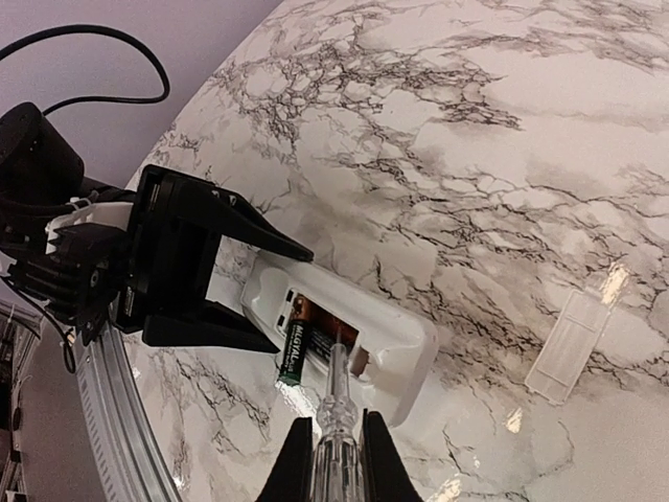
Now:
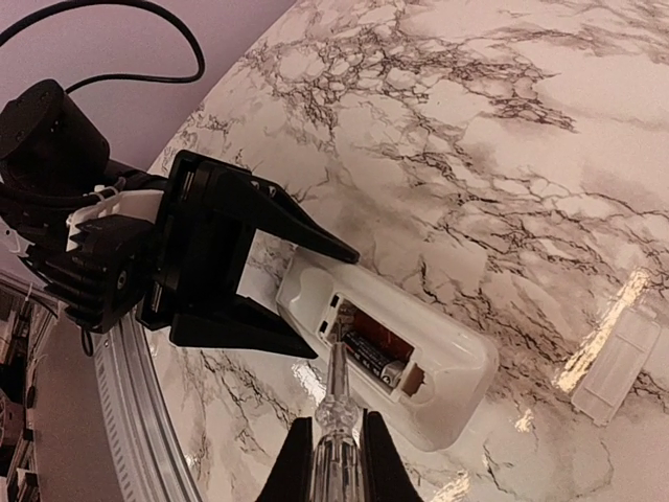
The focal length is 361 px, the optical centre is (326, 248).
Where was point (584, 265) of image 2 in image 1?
[531, 253]
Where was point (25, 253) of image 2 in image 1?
[7, 272]
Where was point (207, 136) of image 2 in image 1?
[179, 154]
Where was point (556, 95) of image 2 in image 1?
[503, 97]
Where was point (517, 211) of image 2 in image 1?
[465, 208]
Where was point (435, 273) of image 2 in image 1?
[389, 271]
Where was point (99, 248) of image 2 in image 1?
[74, 248]
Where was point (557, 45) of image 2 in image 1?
[505, 49]
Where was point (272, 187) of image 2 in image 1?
[232, 196]
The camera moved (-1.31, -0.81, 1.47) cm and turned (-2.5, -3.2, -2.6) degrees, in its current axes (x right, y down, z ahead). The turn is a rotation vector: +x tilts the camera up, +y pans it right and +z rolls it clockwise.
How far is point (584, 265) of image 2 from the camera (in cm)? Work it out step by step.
Match in image 1: (531, 253)
Lens distortion: too large to triangulate
Depth ≈ 15.6 cm
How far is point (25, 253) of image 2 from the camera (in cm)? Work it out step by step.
Match in image 1: (7, 272)
Lens distortion: too large to triangulate
Depth ≈ 34.7 cm
